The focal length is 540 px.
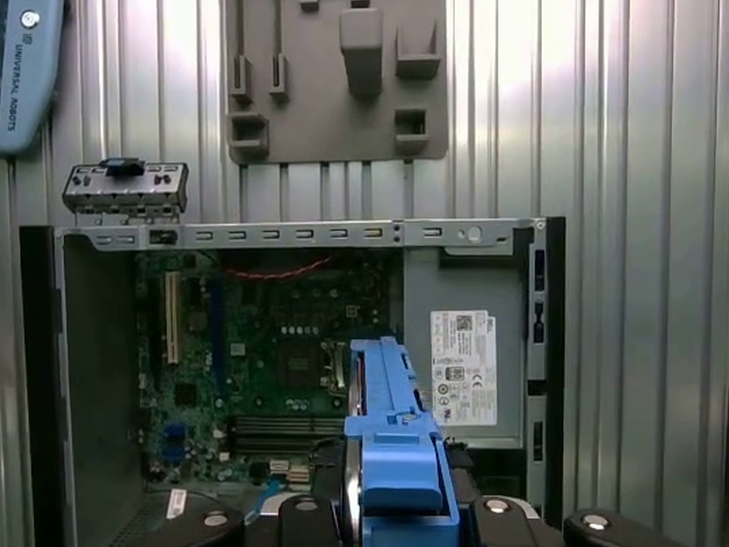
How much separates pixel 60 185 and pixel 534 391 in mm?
475

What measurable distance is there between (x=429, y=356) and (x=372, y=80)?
242mm

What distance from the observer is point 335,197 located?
1.675 ft

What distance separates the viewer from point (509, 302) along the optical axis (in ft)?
1.167

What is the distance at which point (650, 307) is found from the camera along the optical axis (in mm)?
509

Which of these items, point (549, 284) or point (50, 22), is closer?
point (549, 284)

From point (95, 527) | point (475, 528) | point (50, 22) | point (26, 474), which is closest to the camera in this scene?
point (475, 528)

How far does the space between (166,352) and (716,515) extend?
54.5 cm

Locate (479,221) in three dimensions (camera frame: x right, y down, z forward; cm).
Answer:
(7.2, -3.2, 34.0)

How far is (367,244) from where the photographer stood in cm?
34.2

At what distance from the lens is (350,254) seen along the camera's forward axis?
1.626 ft

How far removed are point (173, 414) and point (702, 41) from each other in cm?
60.5

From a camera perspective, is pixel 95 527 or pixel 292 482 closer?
pixel 95 527

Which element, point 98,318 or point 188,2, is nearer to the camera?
point 98,318

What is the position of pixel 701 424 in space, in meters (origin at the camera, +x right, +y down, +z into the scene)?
(0.317, 0.142, 0.515)

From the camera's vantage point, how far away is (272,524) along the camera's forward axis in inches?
4.35

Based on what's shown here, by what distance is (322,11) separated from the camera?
1.619 feet

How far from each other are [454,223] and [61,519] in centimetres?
33.6

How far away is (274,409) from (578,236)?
32.9 cm

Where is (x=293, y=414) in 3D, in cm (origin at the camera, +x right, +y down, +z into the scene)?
(-6.7, 13.4, 50.9)

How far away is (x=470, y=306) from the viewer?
357 millimetres

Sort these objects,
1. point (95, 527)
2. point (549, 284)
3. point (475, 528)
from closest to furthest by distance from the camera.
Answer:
1. point (475, 528)
2. point (549, 284)
3. point (95, 527)

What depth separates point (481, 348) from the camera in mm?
359
